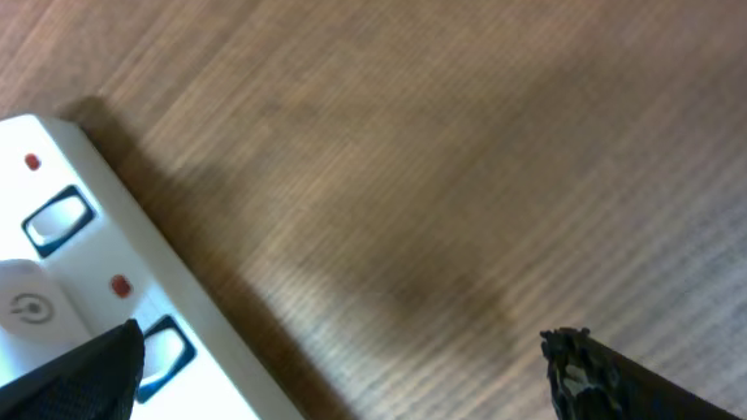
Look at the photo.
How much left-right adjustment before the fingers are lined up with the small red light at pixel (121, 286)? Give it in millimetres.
67 millimetres left
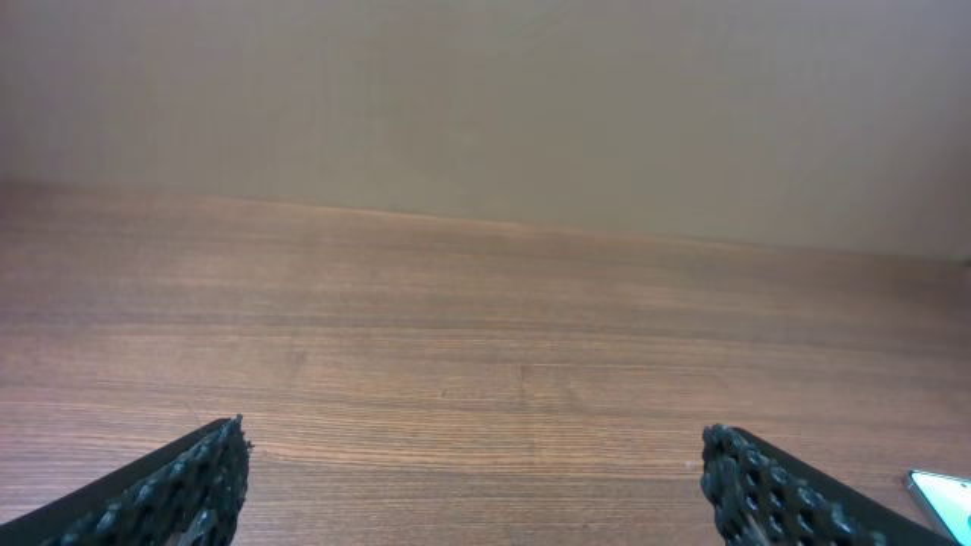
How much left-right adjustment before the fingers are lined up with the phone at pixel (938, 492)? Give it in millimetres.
295 millimetres right
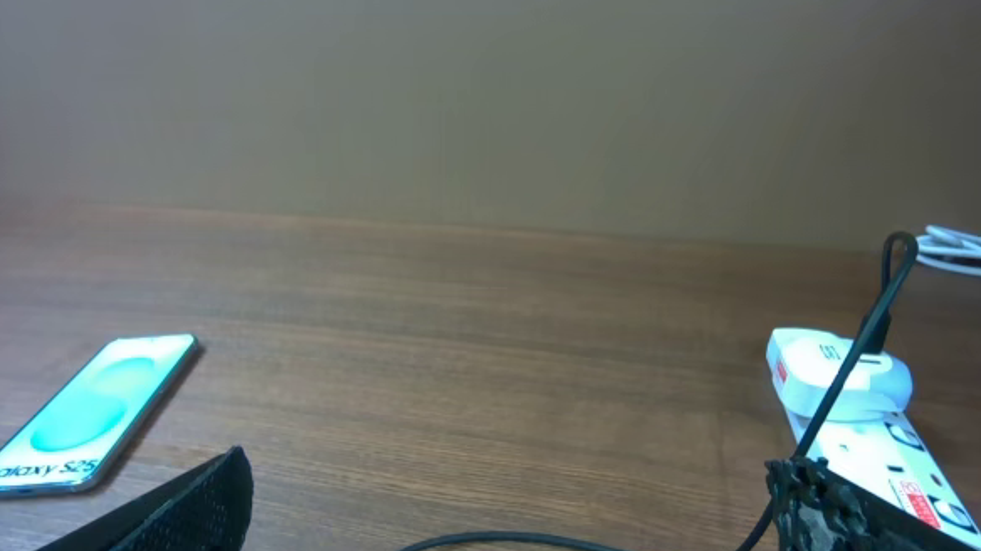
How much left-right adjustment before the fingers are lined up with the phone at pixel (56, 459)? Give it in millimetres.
271 millimetres left
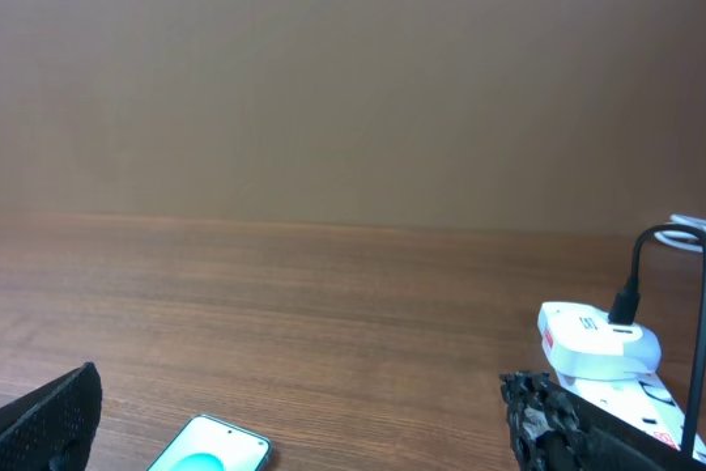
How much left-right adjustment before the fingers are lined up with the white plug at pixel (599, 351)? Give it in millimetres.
205 millimetres right
